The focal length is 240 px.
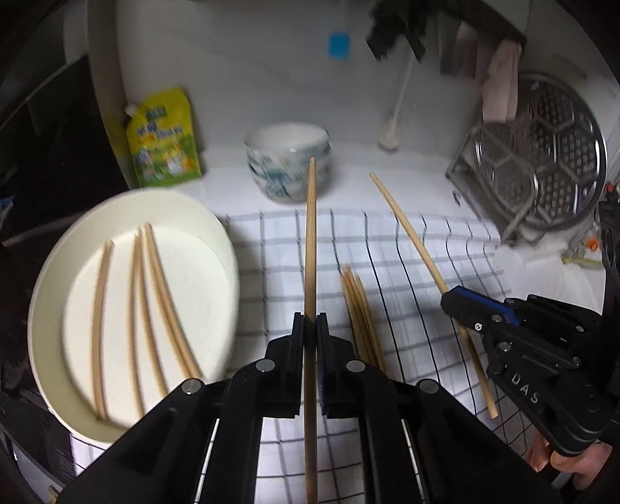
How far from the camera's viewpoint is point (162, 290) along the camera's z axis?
0.731 feet

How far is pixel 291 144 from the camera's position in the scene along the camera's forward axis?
336mm

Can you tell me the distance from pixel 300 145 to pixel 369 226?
0.534 feet

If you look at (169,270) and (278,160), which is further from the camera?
(278,160)

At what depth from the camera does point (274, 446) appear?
173mm

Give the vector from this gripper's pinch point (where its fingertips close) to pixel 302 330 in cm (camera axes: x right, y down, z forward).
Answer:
(-0.3, -0.3, -2.7)

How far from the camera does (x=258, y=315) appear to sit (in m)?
0.251

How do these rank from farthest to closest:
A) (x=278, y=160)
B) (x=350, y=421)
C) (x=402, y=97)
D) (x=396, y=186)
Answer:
(x=396, y=186)
(x=402, y=97)
(x=278, y=160)
(x=350, y=421)

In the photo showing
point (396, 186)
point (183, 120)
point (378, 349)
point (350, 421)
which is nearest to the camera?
point (350, 421)

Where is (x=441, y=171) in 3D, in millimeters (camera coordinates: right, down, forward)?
(311, -209, 471)

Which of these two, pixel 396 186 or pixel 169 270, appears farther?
pixel 396 186

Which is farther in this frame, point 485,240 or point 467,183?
point 467,183

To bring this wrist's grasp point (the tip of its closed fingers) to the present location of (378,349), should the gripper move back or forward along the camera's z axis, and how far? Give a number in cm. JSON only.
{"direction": "forward", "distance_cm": 10.5}

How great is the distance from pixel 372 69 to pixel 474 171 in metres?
0.359

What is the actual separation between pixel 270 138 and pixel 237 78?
0.393ft

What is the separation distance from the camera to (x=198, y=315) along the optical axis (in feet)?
0.718

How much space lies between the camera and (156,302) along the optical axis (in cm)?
21.9

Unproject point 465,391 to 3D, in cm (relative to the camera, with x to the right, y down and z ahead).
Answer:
(19.3, 16.2, 21.3)

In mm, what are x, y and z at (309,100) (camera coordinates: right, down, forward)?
(-1, -264, 329)

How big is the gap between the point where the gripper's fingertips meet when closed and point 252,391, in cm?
6.9

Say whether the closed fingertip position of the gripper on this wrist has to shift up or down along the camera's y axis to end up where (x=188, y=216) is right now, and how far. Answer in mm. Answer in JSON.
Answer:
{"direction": "up", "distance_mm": 87}

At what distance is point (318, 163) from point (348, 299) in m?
0.176

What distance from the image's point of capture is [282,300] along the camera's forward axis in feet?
0.867

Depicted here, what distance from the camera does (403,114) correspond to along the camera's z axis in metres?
0.361

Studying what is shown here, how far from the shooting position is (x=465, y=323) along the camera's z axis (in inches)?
4.95

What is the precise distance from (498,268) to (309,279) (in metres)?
0.390

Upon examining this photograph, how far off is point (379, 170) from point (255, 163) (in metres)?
0.269
